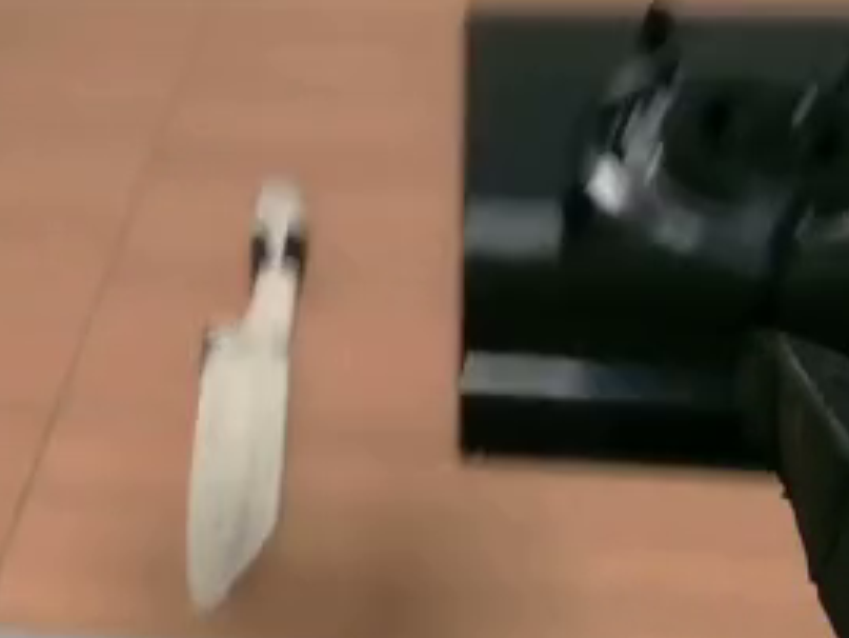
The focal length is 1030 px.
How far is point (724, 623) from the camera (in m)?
0.430
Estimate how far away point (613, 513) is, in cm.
47.0
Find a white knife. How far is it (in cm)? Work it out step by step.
Pixel: (241, 396)
Edge pixels: (199, 391), (287, 401)
Span in the image = √((287 − 199)² + (401 − 391)²) = 89 px
Real span ≈ 4.4 cm
Depth = focal length × real span / span in the image = 1030 × 4.4 / 89 = 50.9 cm
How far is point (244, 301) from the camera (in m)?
0.565
